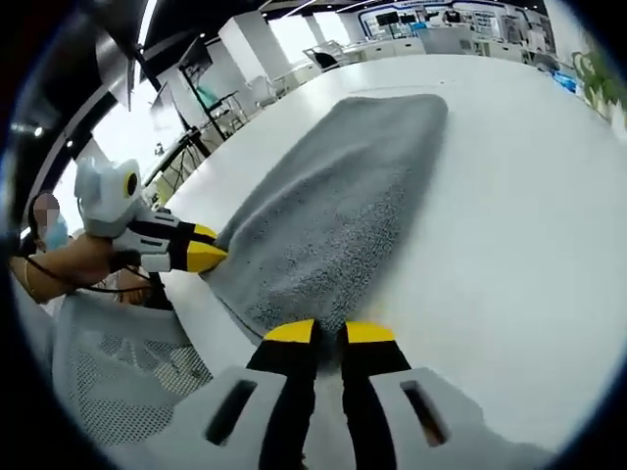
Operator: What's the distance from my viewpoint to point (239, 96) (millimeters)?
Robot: About 3818 mm.
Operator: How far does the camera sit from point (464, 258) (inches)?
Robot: About 4.7 in.
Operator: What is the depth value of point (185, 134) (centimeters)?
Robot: About 57.5 cm.
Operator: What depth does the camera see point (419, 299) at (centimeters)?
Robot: About 11.8 cm.
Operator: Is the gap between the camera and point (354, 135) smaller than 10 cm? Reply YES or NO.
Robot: NO.
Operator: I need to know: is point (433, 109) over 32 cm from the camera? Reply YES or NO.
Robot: NO.
